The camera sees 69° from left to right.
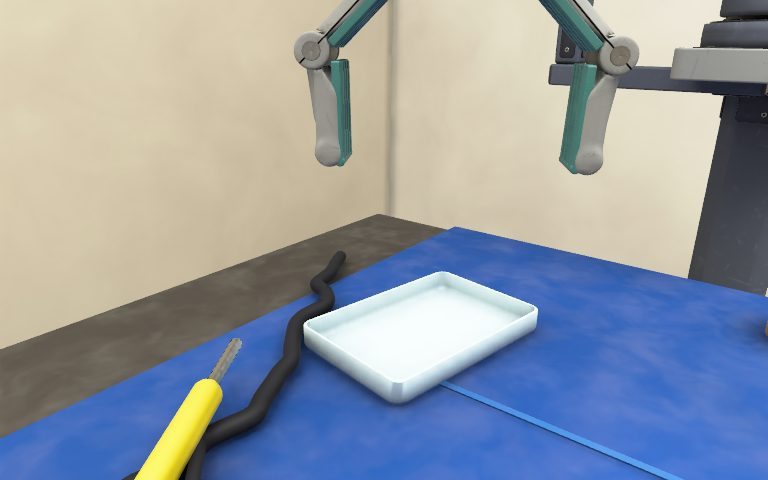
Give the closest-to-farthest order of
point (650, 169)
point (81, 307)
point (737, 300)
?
point (737, 300) < point (81, 307) < point (650, 169)

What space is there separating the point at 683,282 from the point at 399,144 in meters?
1.417

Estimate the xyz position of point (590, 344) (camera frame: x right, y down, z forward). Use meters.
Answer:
(0.179, 0.091, 0.484)

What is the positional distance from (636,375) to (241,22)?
1266 mm

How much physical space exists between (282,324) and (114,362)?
0.462 ft

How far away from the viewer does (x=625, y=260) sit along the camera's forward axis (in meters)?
1.578

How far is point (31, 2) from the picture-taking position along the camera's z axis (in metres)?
1.014

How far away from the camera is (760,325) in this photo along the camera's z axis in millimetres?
521

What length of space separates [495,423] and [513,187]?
1417 mm

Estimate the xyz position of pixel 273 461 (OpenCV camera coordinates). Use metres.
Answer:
(-0.068, 0.137, 0.344)

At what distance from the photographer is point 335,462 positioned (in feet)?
1.127

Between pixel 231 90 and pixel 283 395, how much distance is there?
3.759 feet

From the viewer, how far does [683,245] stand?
1.475 metres

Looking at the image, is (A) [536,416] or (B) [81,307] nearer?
(A) [536,416]

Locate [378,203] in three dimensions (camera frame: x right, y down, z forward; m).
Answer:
(-0.020, -0.131, 1.995)

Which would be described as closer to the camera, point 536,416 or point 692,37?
point 536,416

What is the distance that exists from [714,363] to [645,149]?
1149 mm

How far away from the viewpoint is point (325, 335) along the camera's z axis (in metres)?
0.485

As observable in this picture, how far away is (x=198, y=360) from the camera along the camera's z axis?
1.481 feet

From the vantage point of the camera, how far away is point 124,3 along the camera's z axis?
1145 millimetres

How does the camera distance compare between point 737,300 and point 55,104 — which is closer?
point 737,300

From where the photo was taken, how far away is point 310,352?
18.32 inches

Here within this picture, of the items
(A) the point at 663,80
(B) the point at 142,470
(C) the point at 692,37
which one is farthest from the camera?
(C) the point at 692,37
